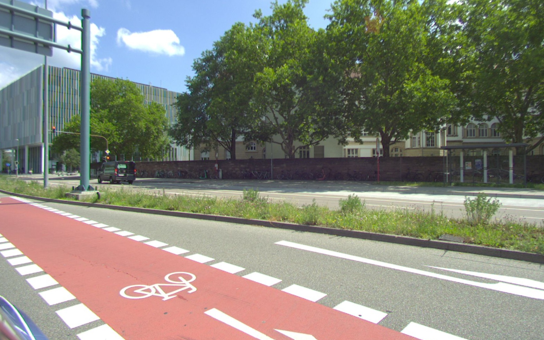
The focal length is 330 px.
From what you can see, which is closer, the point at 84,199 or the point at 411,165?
the point at 84,199

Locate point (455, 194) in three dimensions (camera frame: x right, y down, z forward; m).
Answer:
(9.87, 1.29, 17.37)

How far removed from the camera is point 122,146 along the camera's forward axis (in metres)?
57.1

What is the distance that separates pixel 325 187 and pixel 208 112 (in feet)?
45.7

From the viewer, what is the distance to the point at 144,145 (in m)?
59.5

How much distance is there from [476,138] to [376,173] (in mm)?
41738

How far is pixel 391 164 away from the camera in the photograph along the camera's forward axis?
29.7 metres

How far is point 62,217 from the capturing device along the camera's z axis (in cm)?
947

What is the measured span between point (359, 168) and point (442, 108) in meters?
10.5

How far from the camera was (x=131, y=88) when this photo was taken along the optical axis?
53.9 m

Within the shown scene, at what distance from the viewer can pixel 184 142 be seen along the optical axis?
3797cm

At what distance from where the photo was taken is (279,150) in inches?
1762

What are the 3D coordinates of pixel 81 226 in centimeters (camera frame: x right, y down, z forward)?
(-444, 128, 781)

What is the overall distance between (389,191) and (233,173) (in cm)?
2156

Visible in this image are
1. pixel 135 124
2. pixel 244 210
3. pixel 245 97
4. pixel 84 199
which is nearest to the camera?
pixel 244 210

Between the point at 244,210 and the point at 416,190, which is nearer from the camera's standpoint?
the point at 244,210

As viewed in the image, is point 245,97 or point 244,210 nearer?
point 244,210

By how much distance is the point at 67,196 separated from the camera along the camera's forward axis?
13.6 metres

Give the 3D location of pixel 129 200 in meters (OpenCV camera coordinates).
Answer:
(-4.89, 1.01, 11.42)

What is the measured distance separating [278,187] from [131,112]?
33.9 meters

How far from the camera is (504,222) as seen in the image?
638cm

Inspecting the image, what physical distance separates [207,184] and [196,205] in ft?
76.1

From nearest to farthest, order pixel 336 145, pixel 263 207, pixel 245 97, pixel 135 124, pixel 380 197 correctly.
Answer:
pixel 263 207 → pixel 380 197 → pixel 245 97 → pixel 336 145 → pixel 135 124
